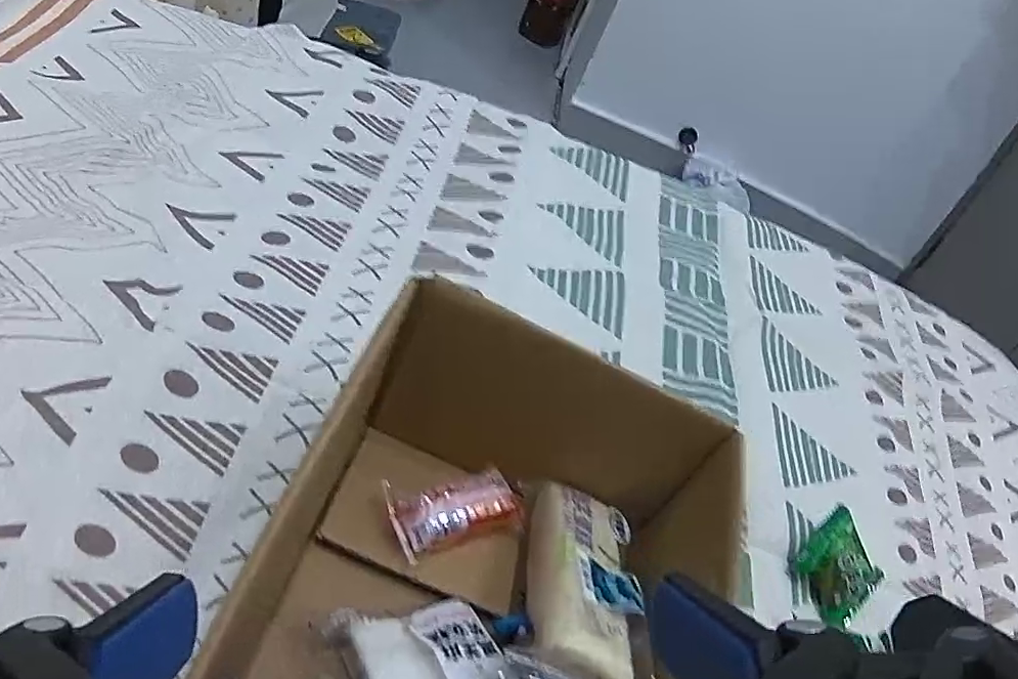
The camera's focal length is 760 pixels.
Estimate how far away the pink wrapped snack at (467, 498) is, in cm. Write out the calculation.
Actual size ~ 5.6 cm
Edge pixels: (392, 525), (509, 484)
Size in the image = sqrt((509 - 392)**2 + (525 - 484)**2) = 124 px
Distance = focal length * actual size / size in the image = 760 * 5.6 / 124 = 34.3 cm
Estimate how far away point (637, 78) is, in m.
1.446
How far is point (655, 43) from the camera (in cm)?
137.3
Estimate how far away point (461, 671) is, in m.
0.262
